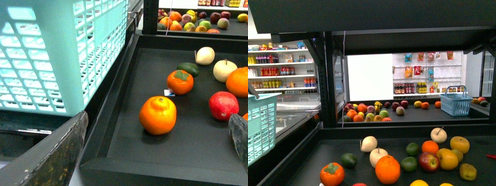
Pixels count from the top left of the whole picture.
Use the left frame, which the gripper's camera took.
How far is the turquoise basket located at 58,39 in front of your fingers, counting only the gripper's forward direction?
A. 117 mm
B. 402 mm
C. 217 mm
A
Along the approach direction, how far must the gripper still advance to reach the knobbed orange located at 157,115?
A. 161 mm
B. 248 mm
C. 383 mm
B
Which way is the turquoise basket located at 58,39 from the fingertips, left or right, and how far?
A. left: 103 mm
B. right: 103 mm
A
